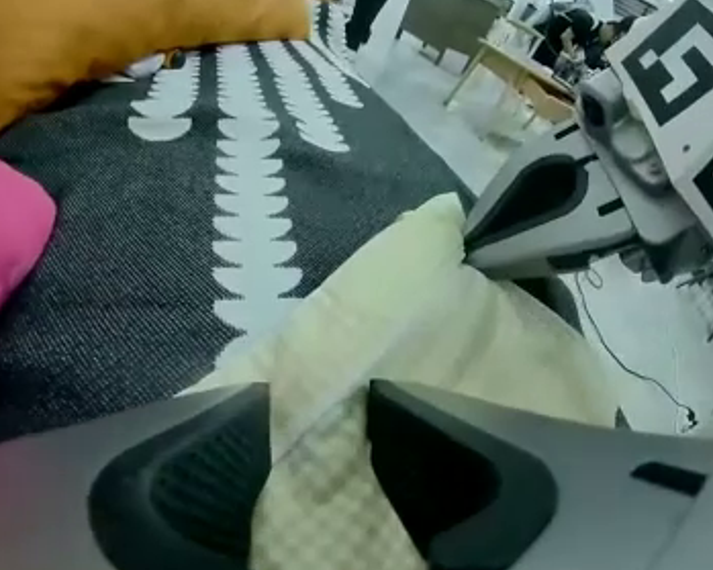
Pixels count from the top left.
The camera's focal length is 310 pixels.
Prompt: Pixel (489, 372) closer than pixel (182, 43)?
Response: yep

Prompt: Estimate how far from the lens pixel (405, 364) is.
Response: 12.9 centimeters

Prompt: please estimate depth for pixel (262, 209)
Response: 17.6 centimeters

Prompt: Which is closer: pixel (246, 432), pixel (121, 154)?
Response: pixel (246, 432)

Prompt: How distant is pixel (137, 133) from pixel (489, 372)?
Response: 26.0 centimeters

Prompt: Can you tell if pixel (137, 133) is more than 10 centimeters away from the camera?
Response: yep

